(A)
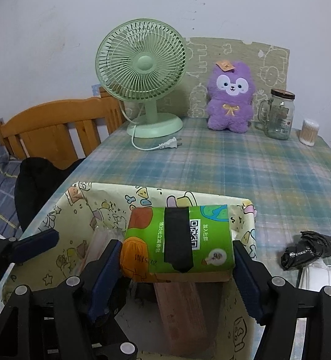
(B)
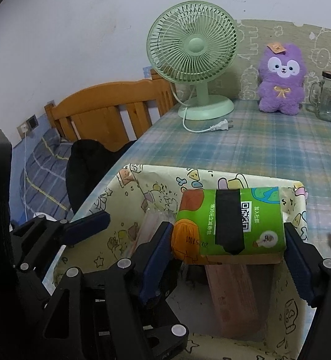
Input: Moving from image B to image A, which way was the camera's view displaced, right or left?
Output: Right
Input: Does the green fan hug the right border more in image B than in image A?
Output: Yes
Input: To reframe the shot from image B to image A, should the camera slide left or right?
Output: Right
